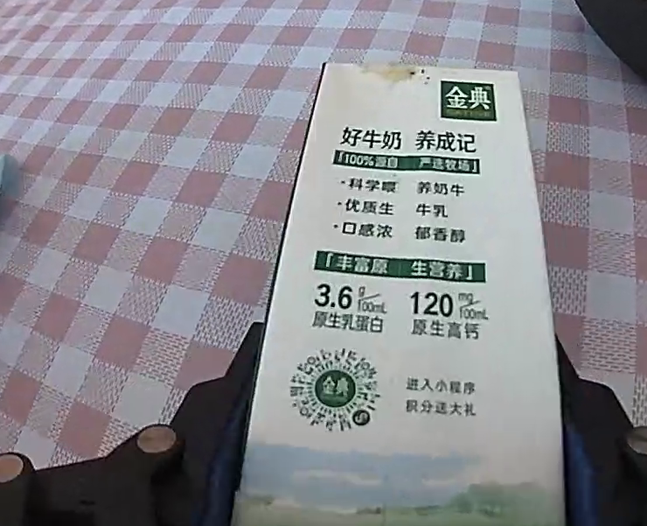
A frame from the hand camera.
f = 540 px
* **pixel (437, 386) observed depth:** 8.9 cm.
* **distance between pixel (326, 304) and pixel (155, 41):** 19.1 cm.
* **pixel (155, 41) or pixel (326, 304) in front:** Pixel (326, 304).
